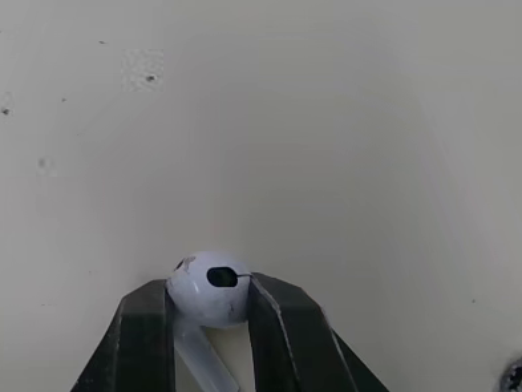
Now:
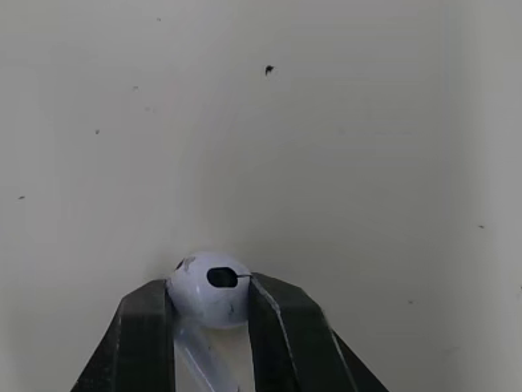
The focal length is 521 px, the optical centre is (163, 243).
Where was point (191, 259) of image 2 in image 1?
moved
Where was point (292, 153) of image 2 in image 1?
out of view
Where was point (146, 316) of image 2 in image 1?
on the gripper
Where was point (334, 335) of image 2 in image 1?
on the gripper
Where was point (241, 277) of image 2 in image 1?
on the gripper
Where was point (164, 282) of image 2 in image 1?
on the gripper
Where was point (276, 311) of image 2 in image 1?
on the gripper
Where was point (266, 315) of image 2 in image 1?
on the gripper
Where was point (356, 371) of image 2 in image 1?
on the gripper
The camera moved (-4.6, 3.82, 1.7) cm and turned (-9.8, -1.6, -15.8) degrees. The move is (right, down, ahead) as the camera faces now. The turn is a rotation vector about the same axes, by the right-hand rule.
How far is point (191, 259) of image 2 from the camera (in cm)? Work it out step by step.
Match in image 1: it moved, so can't triangulate
Estimated depth: about 10.1 cm
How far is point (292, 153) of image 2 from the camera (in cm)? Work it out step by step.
Match in image 1: out of view, so can't triangulate
Estimated depth: about 10.2 cm
